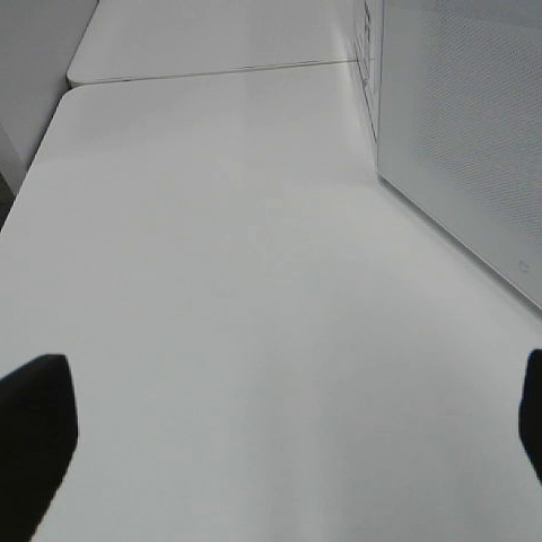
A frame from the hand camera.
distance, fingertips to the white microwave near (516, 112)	29.4cm
